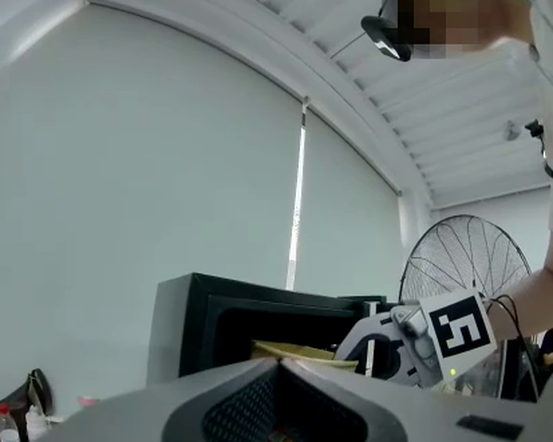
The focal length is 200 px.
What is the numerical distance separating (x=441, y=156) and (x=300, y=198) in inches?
83.18

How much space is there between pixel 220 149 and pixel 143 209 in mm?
468

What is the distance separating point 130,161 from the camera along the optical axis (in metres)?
0.697

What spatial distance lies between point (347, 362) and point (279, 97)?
1581 mm

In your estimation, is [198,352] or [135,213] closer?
[198,352]

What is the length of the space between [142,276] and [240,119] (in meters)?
0.937

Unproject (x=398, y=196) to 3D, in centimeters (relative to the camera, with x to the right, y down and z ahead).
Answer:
(150.8, -35.2, 235.2)

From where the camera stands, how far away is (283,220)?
1.090 m

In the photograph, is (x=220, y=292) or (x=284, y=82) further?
(x=284, y=82)

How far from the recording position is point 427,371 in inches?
6.27

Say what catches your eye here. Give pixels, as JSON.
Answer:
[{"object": "fridge", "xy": [230, 316]}, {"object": "container", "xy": [296, 354]}]

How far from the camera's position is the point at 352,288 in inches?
52.83

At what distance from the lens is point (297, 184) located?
1.241 m

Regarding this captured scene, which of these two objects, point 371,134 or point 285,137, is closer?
point 285,137

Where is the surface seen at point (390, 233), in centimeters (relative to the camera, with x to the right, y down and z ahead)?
(117.9, 9.9, 195.5)

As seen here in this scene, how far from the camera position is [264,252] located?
0.965 metres

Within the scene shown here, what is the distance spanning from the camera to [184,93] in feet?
3.042

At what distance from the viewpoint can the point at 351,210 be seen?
1.550m
